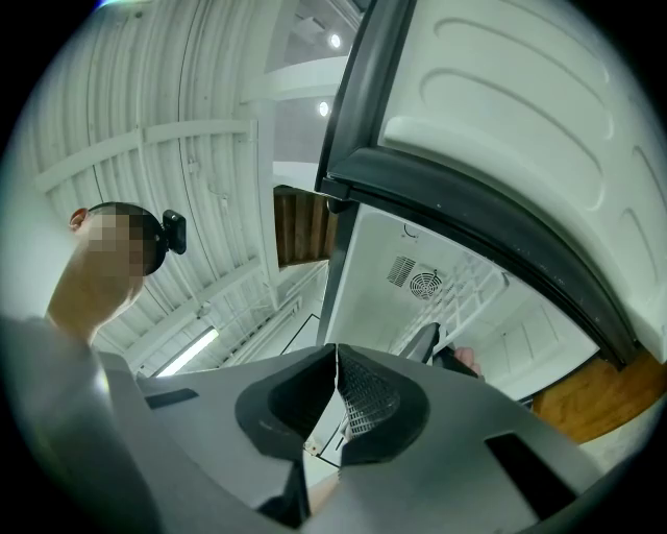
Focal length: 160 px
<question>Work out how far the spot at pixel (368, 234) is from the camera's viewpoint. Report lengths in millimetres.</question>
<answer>Its depth is about 176 millimetres.</answer>
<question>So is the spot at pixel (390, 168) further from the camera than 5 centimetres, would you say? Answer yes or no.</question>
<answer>yes</answer>
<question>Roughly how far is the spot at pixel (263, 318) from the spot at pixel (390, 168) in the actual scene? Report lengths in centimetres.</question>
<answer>~328.9 centimetres</answer>
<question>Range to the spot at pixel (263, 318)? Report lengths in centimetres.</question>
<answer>The camera is 284.7 centimetres from the spot at pixel (263, 318).</answer>
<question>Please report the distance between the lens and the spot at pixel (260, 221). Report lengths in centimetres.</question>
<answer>The depth is 166.5 centimetres.</answer>
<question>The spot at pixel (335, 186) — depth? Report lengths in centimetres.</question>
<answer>Somewhere near 10.2 centimetres.</answer>
